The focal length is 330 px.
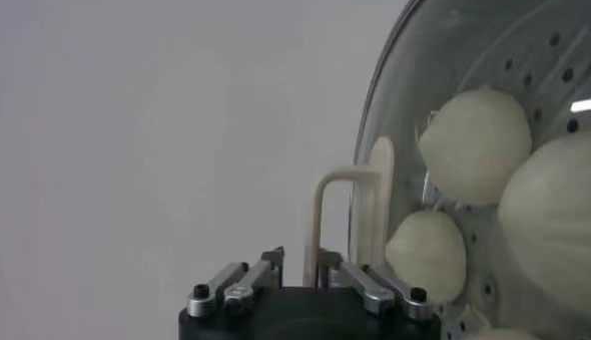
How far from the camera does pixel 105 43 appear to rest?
495 millimetres

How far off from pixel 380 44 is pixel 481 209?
1.142ft

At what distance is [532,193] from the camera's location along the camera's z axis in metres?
0.144

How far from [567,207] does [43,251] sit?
0.624 m

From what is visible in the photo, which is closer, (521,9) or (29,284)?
(521,9)

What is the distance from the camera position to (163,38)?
50.4 centimetres

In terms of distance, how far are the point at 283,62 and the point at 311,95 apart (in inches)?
2.59

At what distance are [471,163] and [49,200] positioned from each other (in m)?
0.569

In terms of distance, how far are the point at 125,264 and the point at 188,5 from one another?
1.332ft

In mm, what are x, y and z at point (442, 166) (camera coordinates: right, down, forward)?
(101, -2, 228)

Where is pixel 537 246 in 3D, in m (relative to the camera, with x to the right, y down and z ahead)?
(0.105, 0.033, 0.144)

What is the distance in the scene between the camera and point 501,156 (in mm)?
204

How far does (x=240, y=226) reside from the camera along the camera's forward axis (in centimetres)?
50.3

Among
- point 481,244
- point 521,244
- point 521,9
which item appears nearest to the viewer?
point 521,244

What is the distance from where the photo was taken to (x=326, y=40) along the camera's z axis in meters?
0.510

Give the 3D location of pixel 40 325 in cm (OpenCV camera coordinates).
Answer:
(-39.2, 23.9, 48.9)

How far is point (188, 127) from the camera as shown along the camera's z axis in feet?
1.656

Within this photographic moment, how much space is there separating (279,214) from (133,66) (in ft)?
1.044

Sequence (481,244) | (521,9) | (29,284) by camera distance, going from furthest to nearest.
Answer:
(29,284) → (481,244) → (521,9)

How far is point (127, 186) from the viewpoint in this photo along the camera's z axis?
1.636 ft

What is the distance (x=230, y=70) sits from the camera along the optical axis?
0.509 metres

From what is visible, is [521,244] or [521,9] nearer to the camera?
[521,244]
